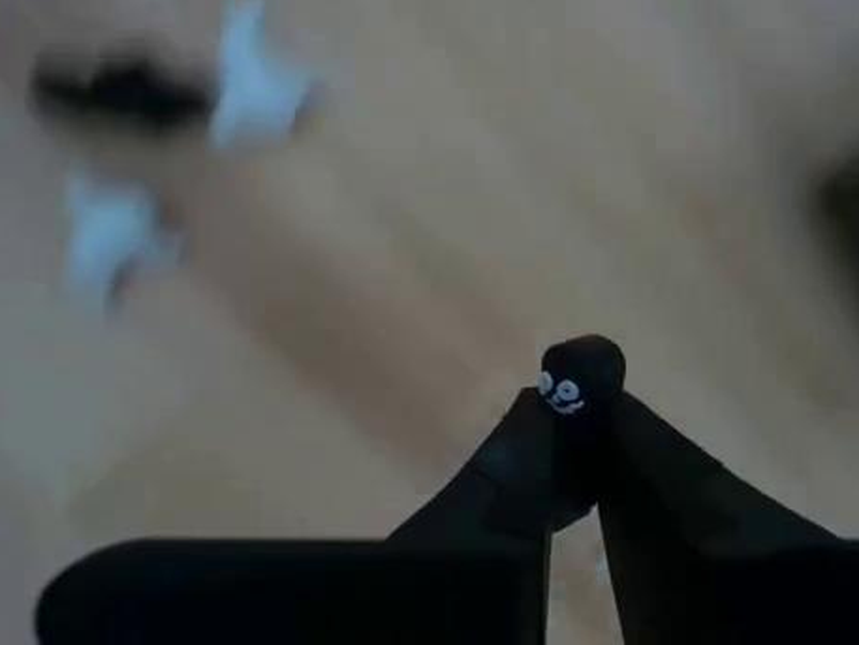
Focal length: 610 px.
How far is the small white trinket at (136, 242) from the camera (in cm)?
14.3
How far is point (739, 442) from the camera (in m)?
0.176
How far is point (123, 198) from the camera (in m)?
0.149
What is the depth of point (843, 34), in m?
0.162
